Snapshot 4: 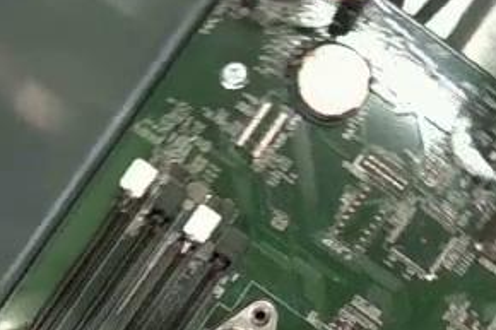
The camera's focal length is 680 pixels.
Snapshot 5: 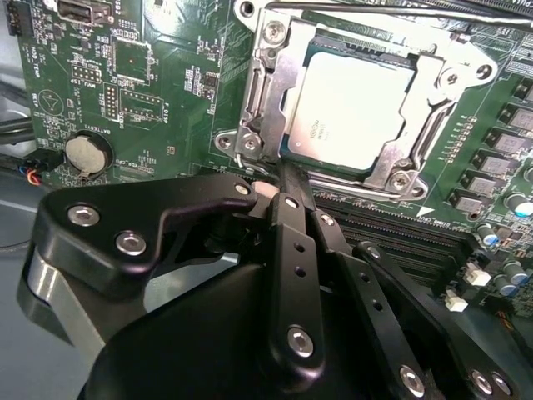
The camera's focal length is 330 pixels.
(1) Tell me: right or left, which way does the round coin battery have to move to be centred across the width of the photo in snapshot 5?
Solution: right
